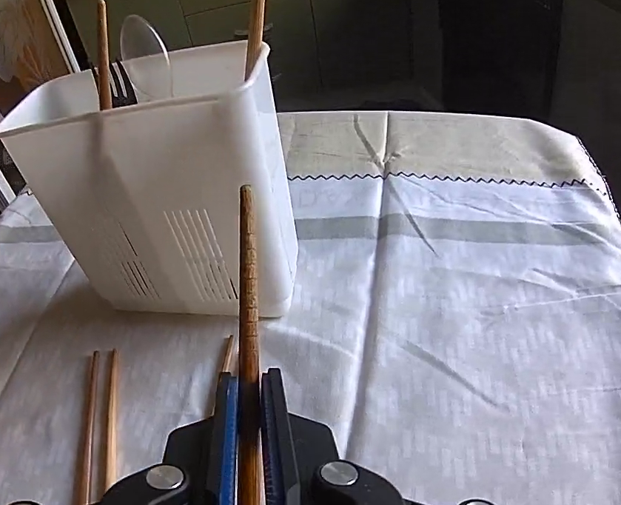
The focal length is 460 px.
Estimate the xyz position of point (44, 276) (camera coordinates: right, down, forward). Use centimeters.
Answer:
(-22.2, 1.8, 33.7)

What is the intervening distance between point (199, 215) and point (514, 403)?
7.88 inches

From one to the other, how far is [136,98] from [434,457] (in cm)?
25.3

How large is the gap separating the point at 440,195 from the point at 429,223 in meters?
0.036

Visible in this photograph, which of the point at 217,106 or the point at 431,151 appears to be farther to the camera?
the point at 431,151

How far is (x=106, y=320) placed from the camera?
0.299m

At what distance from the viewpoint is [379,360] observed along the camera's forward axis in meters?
0.259

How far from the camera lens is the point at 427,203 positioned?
0.348 metres

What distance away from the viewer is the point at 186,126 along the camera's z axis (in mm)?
181

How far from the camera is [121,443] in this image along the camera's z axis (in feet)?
0.762

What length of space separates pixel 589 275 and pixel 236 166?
0.255 meters

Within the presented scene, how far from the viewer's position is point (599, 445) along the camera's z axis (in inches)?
8.01

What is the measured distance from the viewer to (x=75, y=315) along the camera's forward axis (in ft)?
0.999

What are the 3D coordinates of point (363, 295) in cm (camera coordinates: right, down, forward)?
(3.4, 2.7, 29.3)

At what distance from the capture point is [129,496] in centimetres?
6.6

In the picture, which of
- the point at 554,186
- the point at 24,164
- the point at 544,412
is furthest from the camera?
the point at 554,186

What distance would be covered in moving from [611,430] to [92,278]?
1.113ft

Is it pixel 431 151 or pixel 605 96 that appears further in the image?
pixel 605 96

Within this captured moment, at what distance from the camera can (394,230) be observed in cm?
32.8

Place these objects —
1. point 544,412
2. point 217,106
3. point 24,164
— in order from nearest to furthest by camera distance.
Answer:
point 217,106
point 24,164
point 544,412

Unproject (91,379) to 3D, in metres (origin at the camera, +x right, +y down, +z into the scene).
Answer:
(-0.140, 0.082, 0.261)

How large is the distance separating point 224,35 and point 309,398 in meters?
1.624

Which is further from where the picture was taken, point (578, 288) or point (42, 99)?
point (578, 288)
